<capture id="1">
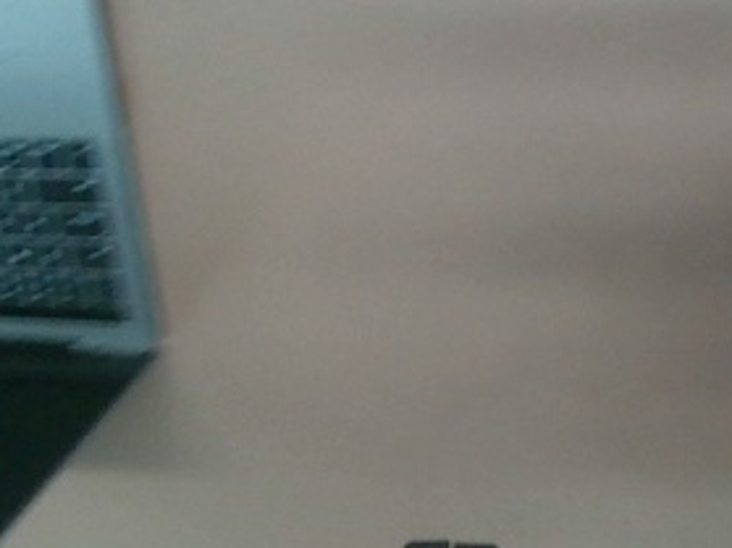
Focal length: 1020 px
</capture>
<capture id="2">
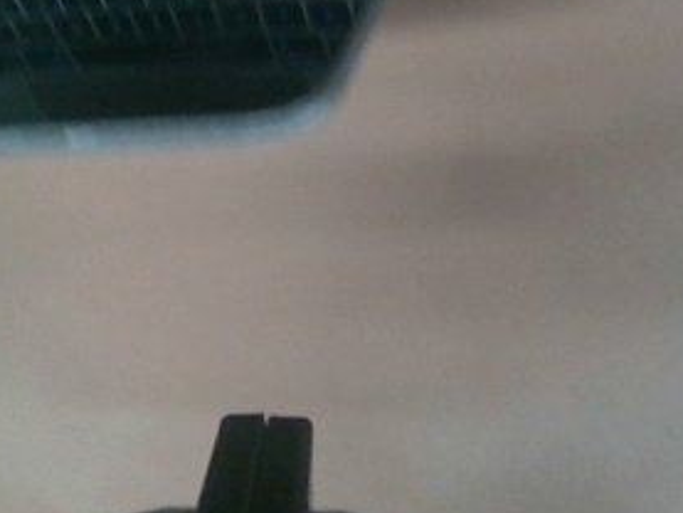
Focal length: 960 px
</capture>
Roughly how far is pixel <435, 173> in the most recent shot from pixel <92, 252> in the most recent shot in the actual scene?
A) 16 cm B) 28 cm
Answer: A
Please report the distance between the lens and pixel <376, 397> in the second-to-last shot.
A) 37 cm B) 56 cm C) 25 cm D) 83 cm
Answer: B
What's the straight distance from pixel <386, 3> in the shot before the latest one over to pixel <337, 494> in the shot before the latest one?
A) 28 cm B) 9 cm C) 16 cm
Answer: A
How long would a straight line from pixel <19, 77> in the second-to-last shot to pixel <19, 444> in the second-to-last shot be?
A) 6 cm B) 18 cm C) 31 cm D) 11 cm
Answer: B
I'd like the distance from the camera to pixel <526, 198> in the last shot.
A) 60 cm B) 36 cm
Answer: B
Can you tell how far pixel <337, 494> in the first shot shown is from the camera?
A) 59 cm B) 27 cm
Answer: A
